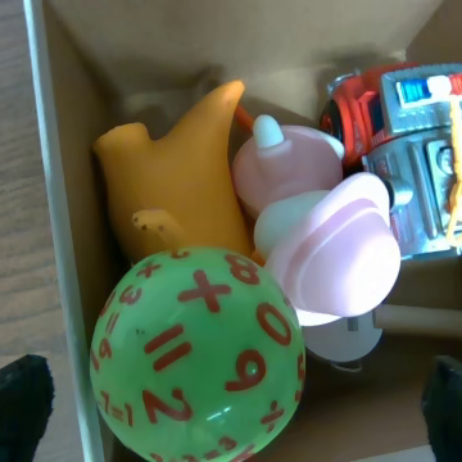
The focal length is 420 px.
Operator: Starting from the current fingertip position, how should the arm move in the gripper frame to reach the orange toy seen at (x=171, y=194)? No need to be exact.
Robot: Left 24 mm; up 9 mm; forward 95 mm
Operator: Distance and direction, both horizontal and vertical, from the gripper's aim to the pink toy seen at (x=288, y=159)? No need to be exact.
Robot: Right 26 mm; up 19 mm
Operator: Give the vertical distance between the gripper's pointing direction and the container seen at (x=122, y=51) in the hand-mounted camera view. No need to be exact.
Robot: Up 62 mm
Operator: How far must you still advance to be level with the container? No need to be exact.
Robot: 147 mm
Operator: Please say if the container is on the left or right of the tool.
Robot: Left
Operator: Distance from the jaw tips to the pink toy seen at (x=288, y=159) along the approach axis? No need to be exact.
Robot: 110 mm
